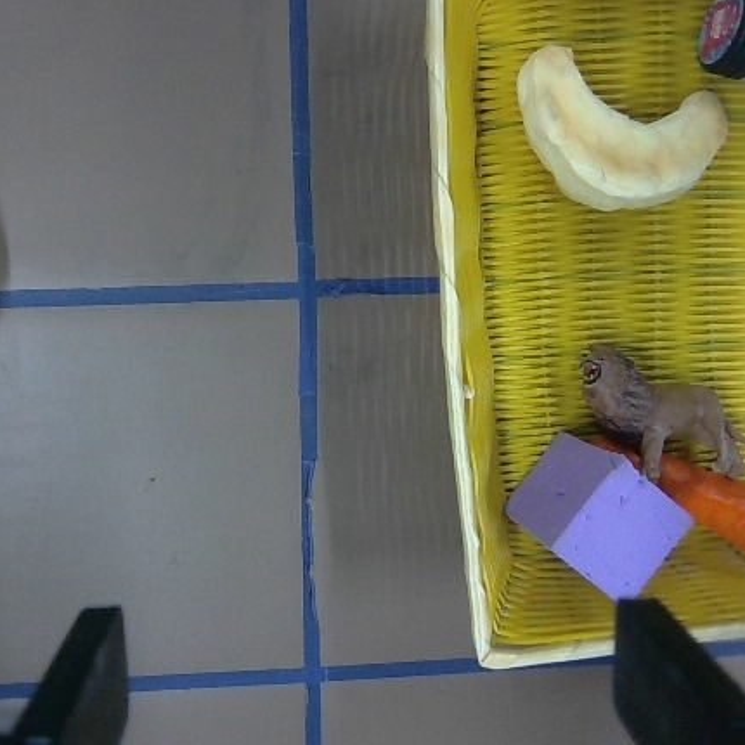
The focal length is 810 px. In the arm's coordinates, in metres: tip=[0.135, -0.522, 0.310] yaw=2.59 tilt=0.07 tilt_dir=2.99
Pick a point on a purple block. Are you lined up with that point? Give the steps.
Purple block: pixel (584, 501)
Spot straight below the gripper: (296, 392)
Offset right in the picture ≈ 0.143 m
Offset up in the picture ≈ -0.051 m
Picture right, in the arm's axes = (cos(yaw), sin(yaw)) = (cos(2.59), sin(2.59)) = (-0.852, 0.524)
Picture up, in the arm's axes = (-sin(yaw), cos(yaw)) = (-0.524, -0.852)
Move = offset right × picture right + offset up × picture up = 0.143 × (-0.852, 0.524) + (-0.051) × (-0.524, -0.852) = (-0.095, 0.118) m
Target = tip + move = (0.135, -0.522) + (-0.095, 0.118) = (0.040, -0.404) m
Distance to move = √((-0.095)² + 0.118²) = 0.151 m
Lined up (within 0.02 m)? 0.151 ≥ 0.02, so no
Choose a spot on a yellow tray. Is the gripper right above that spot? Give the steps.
Yellow tray: pixel (719, 285)
Spot straight below the gripper: (296, 392)
Offset right in the picture ≈ 0.245 m
Offset up in the picture ≈ 0.056 m
Picture right, in the arm's axes = (cos(yaw), sin(yaw)) = (cos(2.59), sin(2.59)) = (-0.852, 0.524)
Picture up, in the arm's axes = (-sin(yaw), cos(yaw)) = (-0.524, -0.852)
Move = offset right × picture right + offset up × picture up = 0.245 × (-0.852, 0.524) + 0.056 × (-0.524, -0.852) = (-0.238, 0.081) m
Target = tip + move = (0.135, -0.522) + (-0.238, 0.081) = (-0.103, -0.441) m
Distance to move = √((-0.238)² + 0.081²) = 0.251 m
Lined up (within 0.02 m)? 0.251 ≥ 0.02, so no
